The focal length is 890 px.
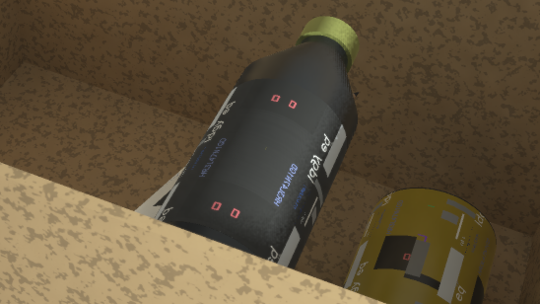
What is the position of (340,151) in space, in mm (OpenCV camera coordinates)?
(31, 0, 393)

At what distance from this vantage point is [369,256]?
473 mm

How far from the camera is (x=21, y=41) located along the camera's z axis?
625 mm

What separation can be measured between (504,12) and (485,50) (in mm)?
27

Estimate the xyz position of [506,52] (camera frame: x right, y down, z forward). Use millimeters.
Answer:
(129, -54, 489)

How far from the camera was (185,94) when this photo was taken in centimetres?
60.1

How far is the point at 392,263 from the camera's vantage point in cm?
45.8

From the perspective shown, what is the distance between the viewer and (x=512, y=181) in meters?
0.549

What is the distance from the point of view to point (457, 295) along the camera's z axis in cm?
45.2

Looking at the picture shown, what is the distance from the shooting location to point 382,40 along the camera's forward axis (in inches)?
20.23

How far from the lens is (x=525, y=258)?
1.841 feet

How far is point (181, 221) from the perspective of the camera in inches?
13.24

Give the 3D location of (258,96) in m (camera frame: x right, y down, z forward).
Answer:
(-0.005, -0.024, 0.383)
